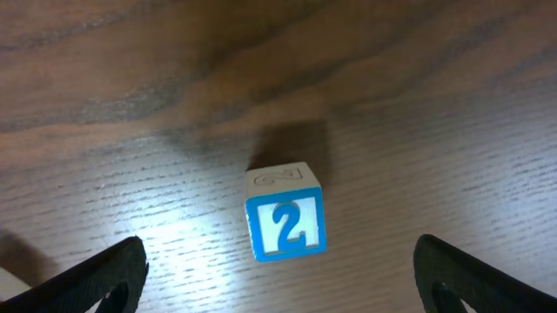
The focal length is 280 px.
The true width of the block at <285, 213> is 1.1 inches.
